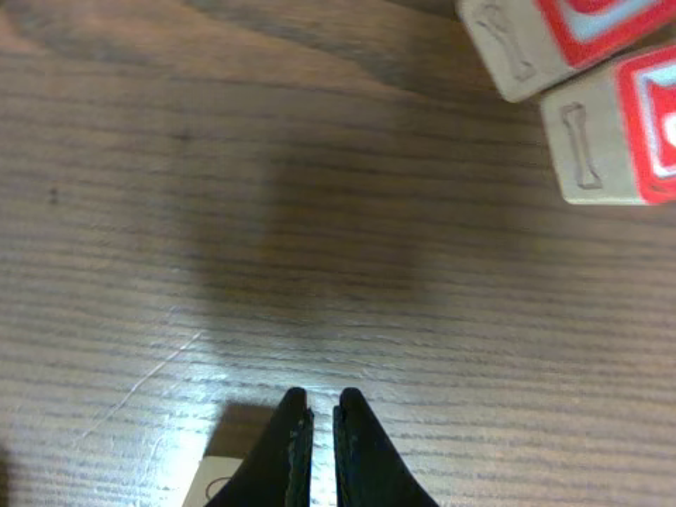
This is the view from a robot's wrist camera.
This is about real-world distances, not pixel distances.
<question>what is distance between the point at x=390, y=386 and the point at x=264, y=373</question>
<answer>approx. 3.6 centimeters</answer>
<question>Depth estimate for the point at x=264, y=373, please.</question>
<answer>approx. 12.6 centimeters</answer>
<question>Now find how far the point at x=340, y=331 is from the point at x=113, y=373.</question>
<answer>approx. 6.4 centimeters</answer>
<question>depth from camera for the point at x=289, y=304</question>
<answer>approx. 12.5 centimeters</answer>
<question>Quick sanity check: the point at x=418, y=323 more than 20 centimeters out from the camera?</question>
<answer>no</answer>
